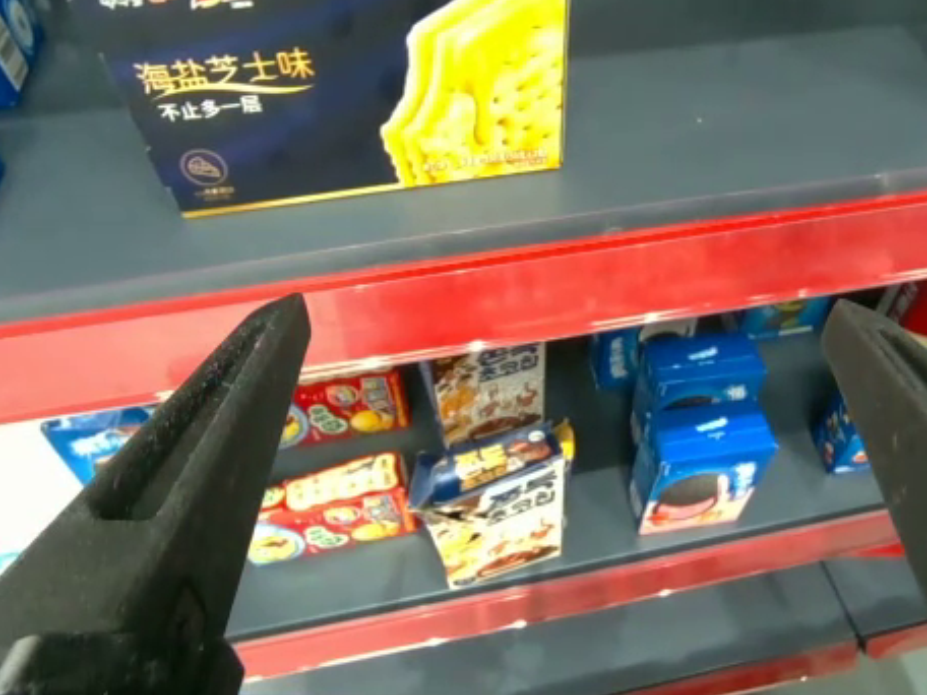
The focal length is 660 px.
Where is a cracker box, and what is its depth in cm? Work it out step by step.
Position in the image: (314, 92)
Edge pixels: (125, 99), (562, 99)
Size in the image = 562 - 125 = 437 px
True size ≈ 16.0 cm
Distance = focal length * true size / size in the image = 660 * 16.0 / 437 = 24.2 cm
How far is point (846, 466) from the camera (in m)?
0.633
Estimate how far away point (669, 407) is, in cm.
55.8
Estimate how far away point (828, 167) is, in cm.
28.8
